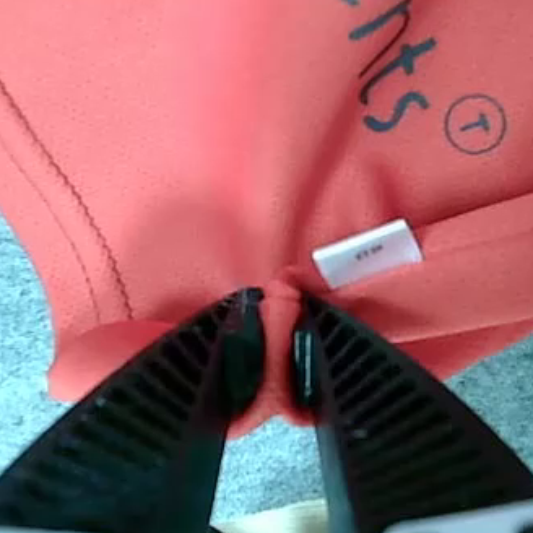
**i need the depth for the small white tag**
Approx. 146 mm

**How long is the small white tag please?**
Approx. 20 mm

